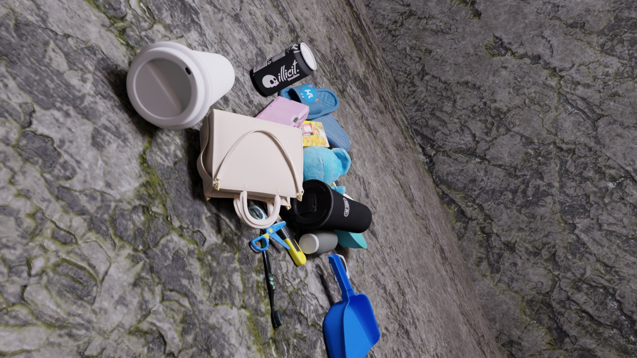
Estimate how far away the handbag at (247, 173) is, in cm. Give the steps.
Opposite edges: (251, 116), (251, 227)
True size across the view ≈ 19.5 cm
Size in pixels = 227 - 116 = 111 px
Focal length ≈ 460 px
Distance = focal length * true size / size in pixels = 460 * 19.5 / 111 = 80.8 cm
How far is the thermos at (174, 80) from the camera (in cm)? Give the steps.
Opposite edges: (126, 82), (234, 82)
True size across the view ≈ 18.2 cm
Size in pixels = 234 - 126 = 108 px
Distance = focal length * true size / size in pixels = 460 * 18.2 / 108 = 77.5 cm
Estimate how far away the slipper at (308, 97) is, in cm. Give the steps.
Opposite edges: (279, 92), (339, 105)
True size across the view ≈ 17.0 cm
Size in pixels = sqrt((339 - 279)^2 + (105 - 92)^2) = 61 px
Distance = focal length * true size / size in pixels = 460 * 17.0 / 61 = 128.2 cm
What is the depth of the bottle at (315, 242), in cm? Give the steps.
Opposite edges: (298, 242), (337, 242)
True size across the view ≈ 8.9 cm
Size in pixels = 337 - 298 = 39 px
Distance = focal length * true size / size in pixels = 460 * 8.9 / 39 = 105.0 cm
